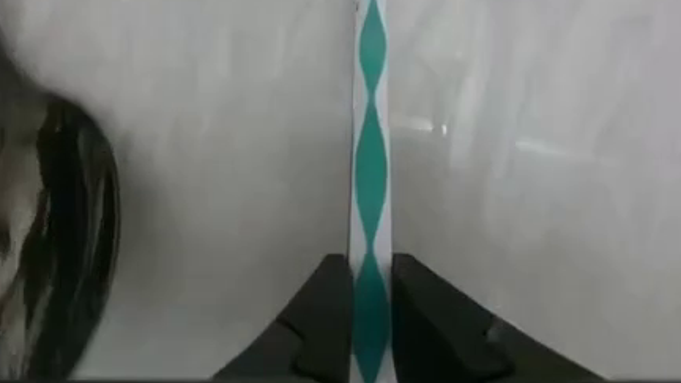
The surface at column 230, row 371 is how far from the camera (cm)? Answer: Close to 6.0 cm.
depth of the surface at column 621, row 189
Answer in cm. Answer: Its depth is about 10.7 cm.
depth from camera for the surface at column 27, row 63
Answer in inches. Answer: About 4.3 in from the camera.
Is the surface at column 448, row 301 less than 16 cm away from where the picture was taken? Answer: yes
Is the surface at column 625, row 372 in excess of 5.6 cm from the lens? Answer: yes
